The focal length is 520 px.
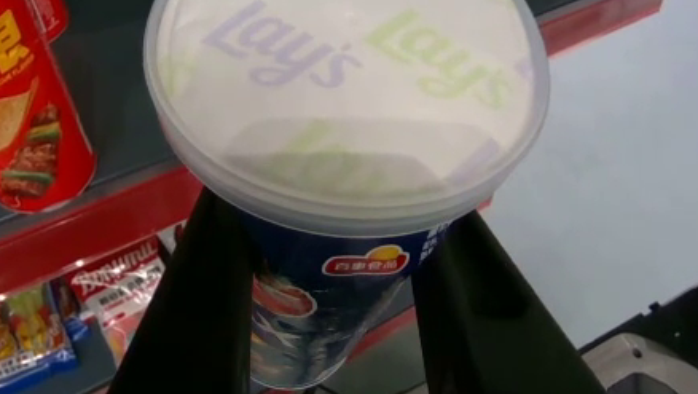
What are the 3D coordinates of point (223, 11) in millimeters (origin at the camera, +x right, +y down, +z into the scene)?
(-20, -29, 80)

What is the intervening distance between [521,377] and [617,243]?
5.247 ft

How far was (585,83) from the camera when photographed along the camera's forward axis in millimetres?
1780

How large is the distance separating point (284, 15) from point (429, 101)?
2.7 cm

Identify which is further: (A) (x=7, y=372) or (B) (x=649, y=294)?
(B) (x=649, y=294)

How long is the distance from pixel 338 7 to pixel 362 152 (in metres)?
0.026

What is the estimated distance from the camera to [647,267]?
58.74 inches

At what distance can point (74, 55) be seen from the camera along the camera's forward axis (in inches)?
14.08

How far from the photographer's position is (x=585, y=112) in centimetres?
172.0

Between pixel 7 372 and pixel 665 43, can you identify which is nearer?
pixel 7 372

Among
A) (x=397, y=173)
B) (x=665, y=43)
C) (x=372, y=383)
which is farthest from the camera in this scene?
(x=665, y=43)

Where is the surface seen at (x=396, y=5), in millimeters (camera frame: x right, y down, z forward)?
(8, -31, 85)

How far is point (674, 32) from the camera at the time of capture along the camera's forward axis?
1981mm

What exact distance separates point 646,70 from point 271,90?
6.855 feet

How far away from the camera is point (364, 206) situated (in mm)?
73

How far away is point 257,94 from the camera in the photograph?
7.6 cm

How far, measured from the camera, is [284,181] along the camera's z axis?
0.236 ft

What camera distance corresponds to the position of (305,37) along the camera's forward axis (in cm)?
8.0

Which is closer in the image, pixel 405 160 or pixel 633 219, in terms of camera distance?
pixel 405 160

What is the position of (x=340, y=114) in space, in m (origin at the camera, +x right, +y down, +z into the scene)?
(-0.001, -0.012, 0.076)

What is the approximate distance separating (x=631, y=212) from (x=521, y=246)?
36.8cm

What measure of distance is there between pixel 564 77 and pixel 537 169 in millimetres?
401

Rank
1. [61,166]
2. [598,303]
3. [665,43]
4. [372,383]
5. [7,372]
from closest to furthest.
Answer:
[61,166]
[7,372]
[372,383]
[598,303]
[665,43]
